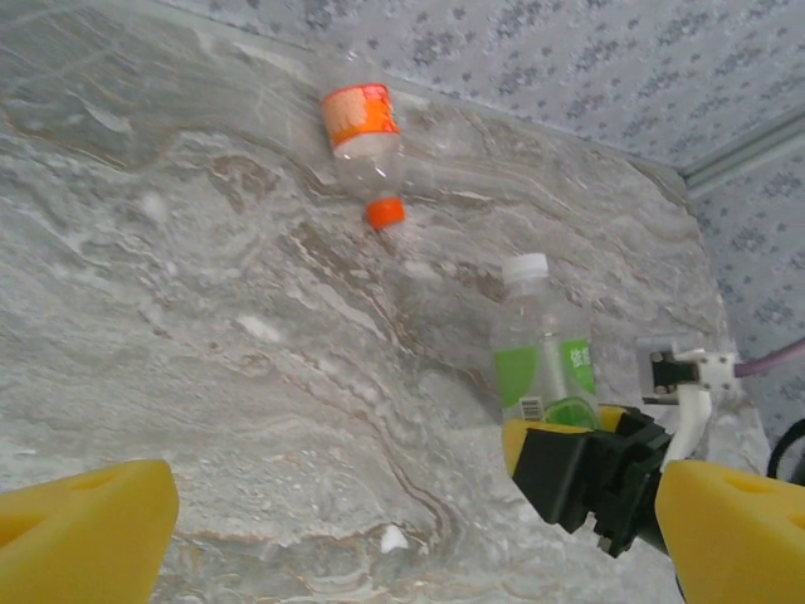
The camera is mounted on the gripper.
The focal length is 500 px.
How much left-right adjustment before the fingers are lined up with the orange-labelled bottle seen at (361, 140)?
Left: 4.3 centimeters.

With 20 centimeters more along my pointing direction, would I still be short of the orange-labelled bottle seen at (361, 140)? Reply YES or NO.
YES.

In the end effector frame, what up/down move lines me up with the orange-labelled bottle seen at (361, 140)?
Up: 1.9 centimeters.

